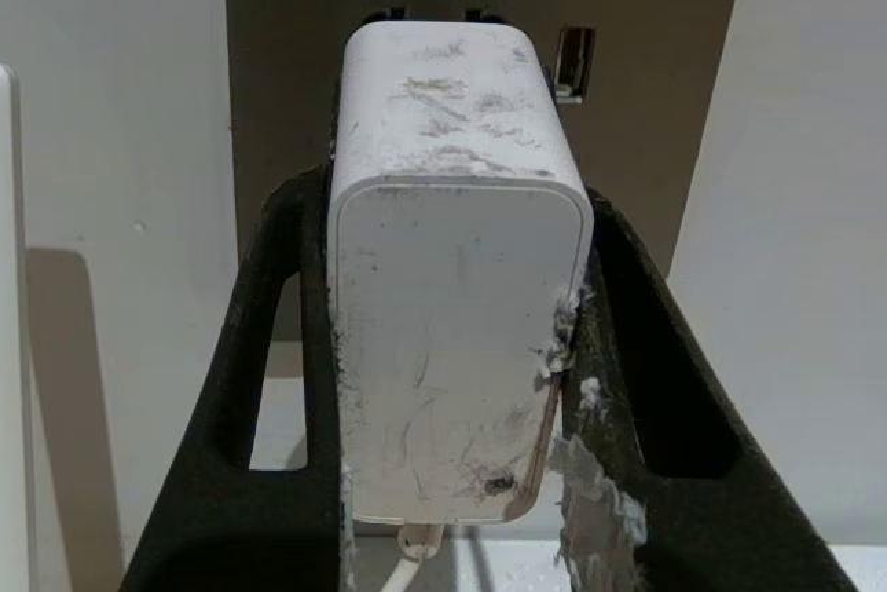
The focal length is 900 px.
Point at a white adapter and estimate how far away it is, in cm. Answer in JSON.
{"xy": [461, 211], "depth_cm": 9.8}
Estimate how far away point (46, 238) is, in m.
0.176
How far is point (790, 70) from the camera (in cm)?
16.2
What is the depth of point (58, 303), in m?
0.183
